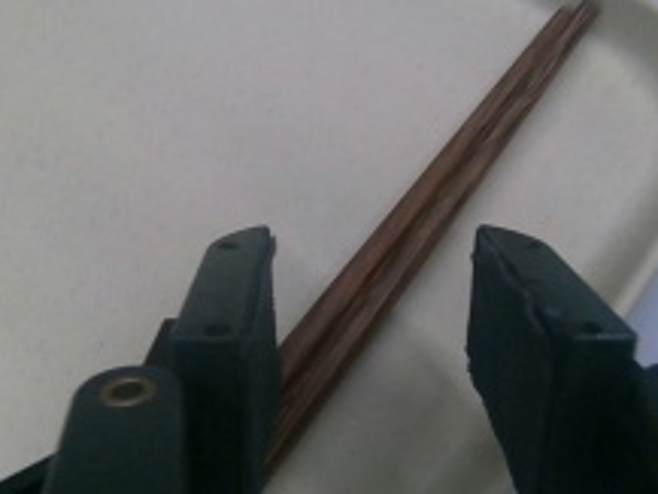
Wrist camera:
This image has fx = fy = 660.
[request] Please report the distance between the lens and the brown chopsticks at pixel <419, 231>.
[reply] Its depth is about 12.5 centimetres.
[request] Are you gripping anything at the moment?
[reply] No, my dark jaws are open and don't appear to be holding anything.
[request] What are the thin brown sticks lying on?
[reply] They are lying on a pale, off-white surface.
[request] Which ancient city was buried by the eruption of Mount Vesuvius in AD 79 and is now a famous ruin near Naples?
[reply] Pompeii was buried by that eruption.
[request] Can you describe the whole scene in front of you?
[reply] Two slim brown wooden sticks that look like chopsticks lie side by side, running diagonally across a pale surface. My two dark gripper jaws are open in the lower part of the view. The picture is a little blurry, and a raised edge of the surface shows at the right.
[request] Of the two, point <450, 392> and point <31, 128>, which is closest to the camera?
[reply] Point <450, 392> is the nearer one.
